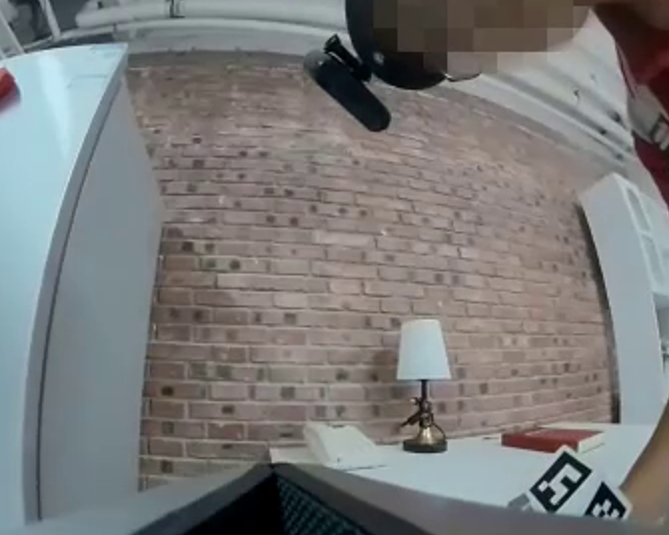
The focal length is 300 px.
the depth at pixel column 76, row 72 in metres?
0.373
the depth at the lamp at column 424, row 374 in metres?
0.832
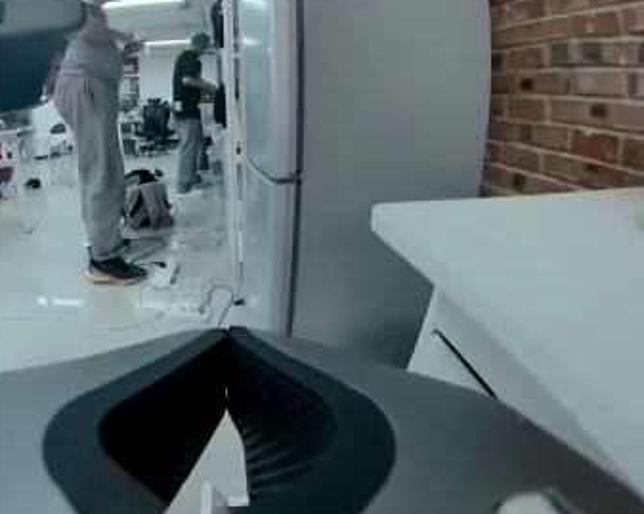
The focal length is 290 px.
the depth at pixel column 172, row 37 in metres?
2.790
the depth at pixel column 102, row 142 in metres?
0.919
